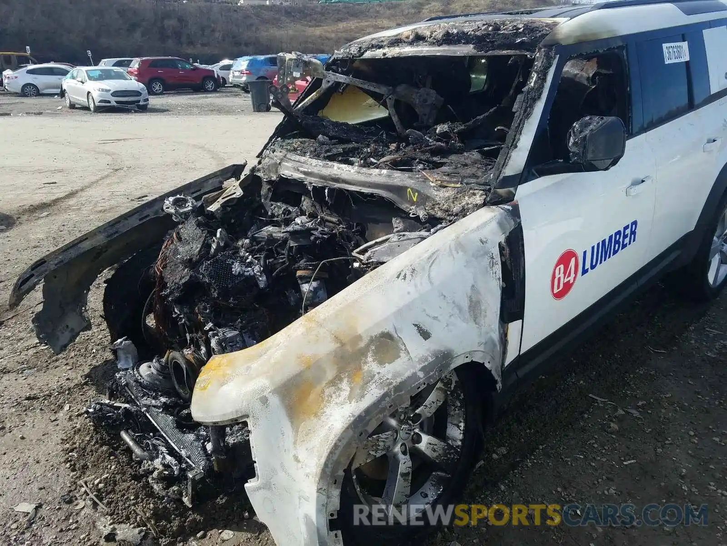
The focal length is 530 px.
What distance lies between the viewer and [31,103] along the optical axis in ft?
72.0

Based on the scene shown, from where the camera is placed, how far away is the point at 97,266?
3.31 metres

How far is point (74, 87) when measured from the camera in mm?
19547

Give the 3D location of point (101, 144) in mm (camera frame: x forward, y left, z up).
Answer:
(12430, 6148, 3002)

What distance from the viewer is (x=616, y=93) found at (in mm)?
2975

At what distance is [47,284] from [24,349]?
1.13 metres

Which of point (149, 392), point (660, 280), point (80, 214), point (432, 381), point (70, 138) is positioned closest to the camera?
point (432, 381)

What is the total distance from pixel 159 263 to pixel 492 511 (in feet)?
7.45

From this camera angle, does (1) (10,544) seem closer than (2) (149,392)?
Yes

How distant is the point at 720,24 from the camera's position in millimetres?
3752

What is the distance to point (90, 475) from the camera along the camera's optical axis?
268 cm

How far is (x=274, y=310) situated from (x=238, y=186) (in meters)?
1.40

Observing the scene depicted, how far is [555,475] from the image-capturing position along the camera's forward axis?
2.65 m

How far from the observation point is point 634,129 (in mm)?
2934

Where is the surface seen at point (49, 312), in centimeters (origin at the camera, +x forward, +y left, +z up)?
(306, 182, -23)

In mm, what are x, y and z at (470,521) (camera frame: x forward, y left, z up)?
(2412, -489, -1129)

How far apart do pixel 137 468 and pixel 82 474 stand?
0.28 meters

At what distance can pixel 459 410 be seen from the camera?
7.34ft

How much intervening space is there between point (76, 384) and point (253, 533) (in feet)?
5.91

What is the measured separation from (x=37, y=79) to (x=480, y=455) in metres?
28.4

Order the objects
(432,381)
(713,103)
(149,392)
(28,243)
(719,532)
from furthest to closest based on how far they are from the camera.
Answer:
(28,243), (713,103), (149,392), (719,532), (432,381)

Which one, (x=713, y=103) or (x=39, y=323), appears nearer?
(x=39, y=323)

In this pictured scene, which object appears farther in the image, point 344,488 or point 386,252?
point 386,252
